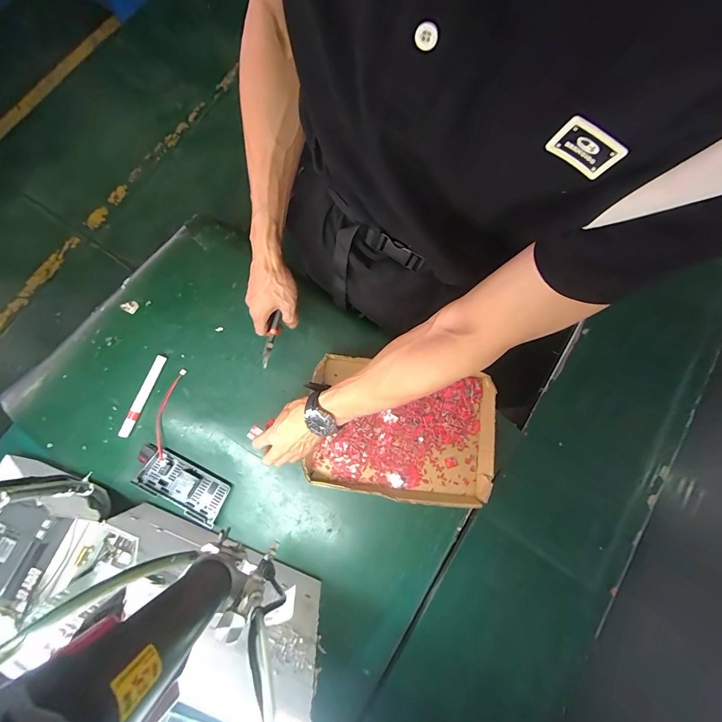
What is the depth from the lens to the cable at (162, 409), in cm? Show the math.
Edges: (181, 368), (159, 464)
Actual span across the line of sight ≈ 17.1 cm
Span in pixels = √((181 - 159)² + (464 - 368)²) = 98 px
Focal length ≈ 340 px
Depth = focal length · actual span / span in pixels = 340 · 17.1 / 98 = 59.3 cm
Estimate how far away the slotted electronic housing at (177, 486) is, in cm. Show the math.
Edges: (137, 457), (223, 504)
Actual span across the line of sight ≈ 16.4 cm
Span in pixels = √((223 - 137)² + (504 - 457)²) = 98 px
Depth = focal length · actual span / span in pixels = 340 · 16.4 / 98 = 56.9 cm
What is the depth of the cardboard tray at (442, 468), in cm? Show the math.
Edges: (303, 460), (493, 485)
Actual span across the line of sight ≈ 34.3 cm
Span in pixels = √((493 - 303)² + (485 - 460)²) = 192 px
Depth = focal length · actual span / span in pixels = 340 · 34.3 / 192 = 60.7 cm
